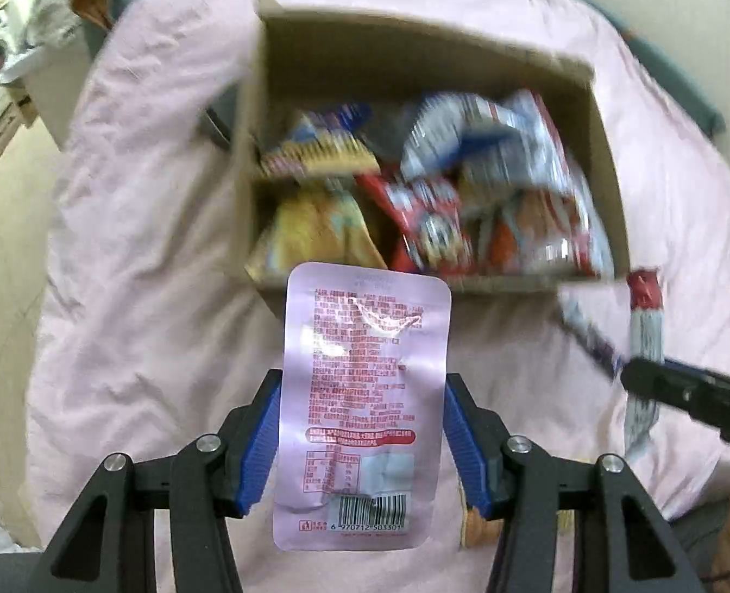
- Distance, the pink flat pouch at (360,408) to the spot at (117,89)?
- approximately 42 cm
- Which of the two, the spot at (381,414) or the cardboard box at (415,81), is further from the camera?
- the cardboard box at (415,81)
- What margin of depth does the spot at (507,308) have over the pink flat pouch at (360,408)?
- approximately 16 cm
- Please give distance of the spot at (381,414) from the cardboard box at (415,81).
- approximately 27 cm
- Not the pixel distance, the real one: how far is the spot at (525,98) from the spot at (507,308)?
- approximately 19 cm
